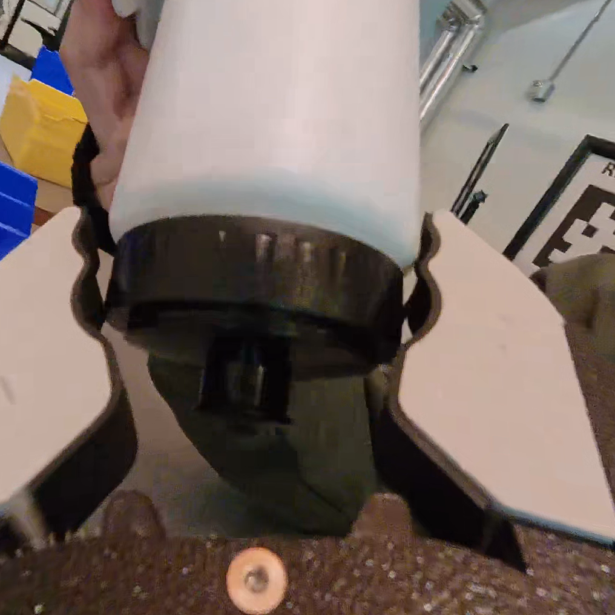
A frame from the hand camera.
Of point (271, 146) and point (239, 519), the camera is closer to point (271, 146).
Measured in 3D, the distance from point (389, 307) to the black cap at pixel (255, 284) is 3.1 cm.
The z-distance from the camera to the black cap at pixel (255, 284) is 8.8 cm.
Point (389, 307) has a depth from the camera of 10.4 cm.
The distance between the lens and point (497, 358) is 8.5 cm.
